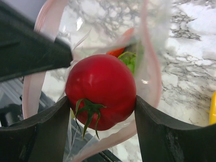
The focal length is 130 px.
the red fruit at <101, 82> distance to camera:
4.5 inches
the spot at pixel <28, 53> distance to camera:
3.5 inches
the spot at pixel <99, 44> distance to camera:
16.7 inches
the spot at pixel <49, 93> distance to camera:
19.1 inches
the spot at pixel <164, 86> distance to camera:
13.4 inches
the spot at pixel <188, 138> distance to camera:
1.9 inches
